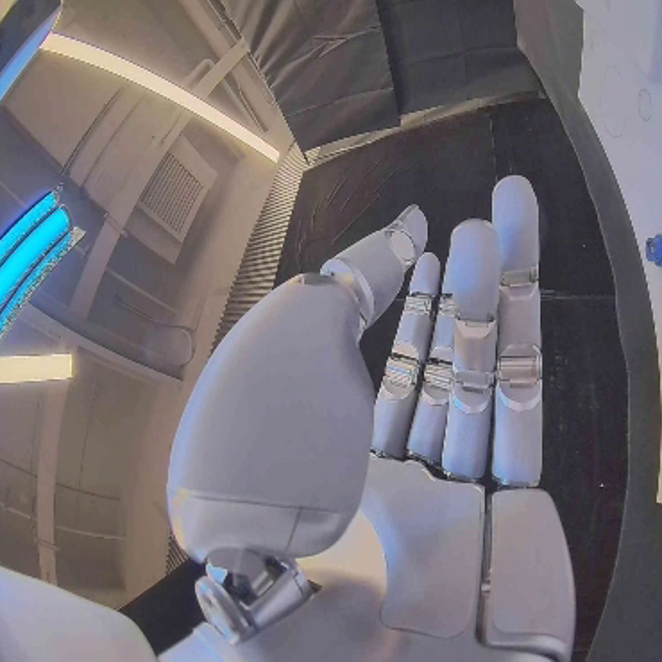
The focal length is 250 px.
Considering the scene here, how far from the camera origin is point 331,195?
3.661 ft

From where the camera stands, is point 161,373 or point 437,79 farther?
point 161,373

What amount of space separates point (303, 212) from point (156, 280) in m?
1.15

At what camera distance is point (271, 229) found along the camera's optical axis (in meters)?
1.31

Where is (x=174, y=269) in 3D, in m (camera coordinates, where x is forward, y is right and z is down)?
(1.562, -1.155, -0.346)

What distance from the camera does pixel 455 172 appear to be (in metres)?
0.77

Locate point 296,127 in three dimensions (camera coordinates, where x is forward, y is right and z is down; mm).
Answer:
(1188, -219, -920)

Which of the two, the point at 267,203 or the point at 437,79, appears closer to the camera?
the point at 437,79

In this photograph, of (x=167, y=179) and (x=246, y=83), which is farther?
(x=246, y=83)

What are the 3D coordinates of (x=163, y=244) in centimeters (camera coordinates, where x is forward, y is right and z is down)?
(147.7, -121.1, -47.7)

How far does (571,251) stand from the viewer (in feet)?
1.62

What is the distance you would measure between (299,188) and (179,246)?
0.99 meters

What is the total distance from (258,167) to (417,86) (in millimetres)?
1396

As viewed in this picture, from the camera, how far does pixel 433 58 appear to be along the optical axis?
720 millimetres

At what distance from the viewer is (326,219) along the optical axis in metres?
1.07

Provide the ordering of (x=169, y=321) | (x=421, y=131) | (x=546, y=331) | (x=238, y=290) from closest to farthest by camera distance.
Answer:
(x=546, y=331), (x=421, y=131), (x=238, y=290), (x=169, y=321)

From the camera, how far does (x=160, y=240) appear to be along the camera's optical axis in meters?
1.45

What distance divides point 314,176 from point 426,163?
0.66 meters

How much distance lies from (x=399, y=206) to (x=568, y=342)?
0.70m

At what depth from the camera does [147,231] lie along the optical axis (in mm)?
1364

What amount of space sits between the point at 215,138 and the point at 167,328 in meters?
1.33

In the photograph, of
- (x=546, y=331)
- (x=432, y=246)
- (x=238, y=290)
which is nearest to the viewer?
(x=546, y=331)

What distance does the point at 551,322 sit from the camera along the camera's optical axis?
0.52 meters
